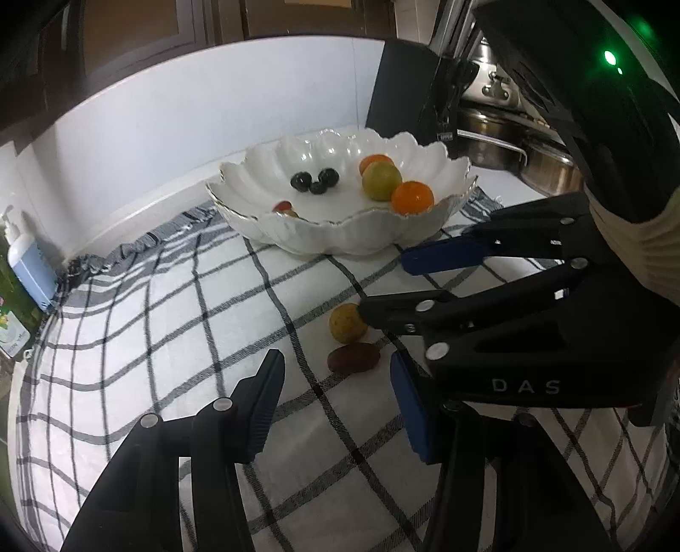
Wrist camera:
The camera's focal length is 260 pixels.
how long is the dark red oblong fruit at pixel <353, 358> About 3.2 cm, I think.
